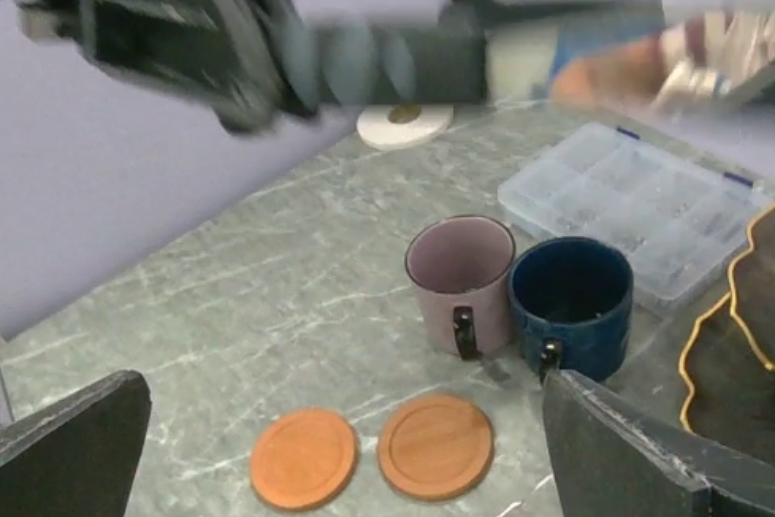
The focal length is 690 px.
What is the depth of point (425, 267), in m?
0.588
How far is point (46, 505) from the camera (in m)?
0.102
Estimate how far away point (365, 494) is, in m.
0.524
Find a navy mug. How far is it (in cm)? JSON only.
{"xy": [569, 278], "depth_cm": 55.3}
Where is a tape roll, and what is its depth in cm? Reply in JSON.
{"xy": [398, 127], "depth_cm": 83.7}
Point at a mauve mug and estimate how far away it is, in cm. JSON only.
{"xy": [463, 249], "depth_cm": 59.7}
